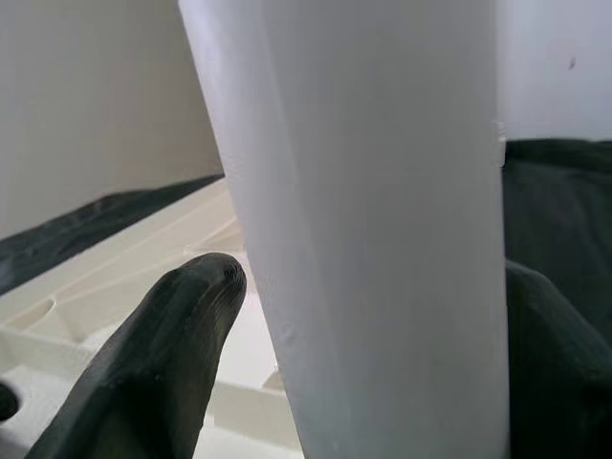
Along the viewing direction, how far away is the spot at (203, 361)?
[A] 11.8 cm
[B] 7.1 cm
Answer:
[B] 7.1 cm
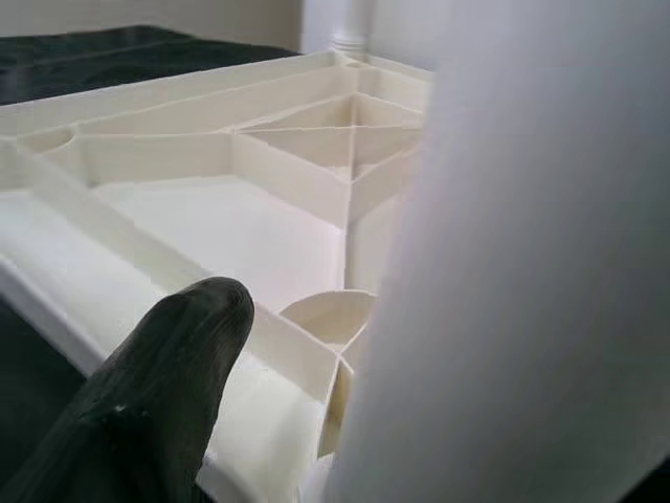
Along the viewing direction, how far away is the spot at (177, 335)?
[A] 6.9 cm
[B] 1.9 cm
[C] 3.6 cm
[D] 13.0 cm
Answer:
[A] 6.9 cm
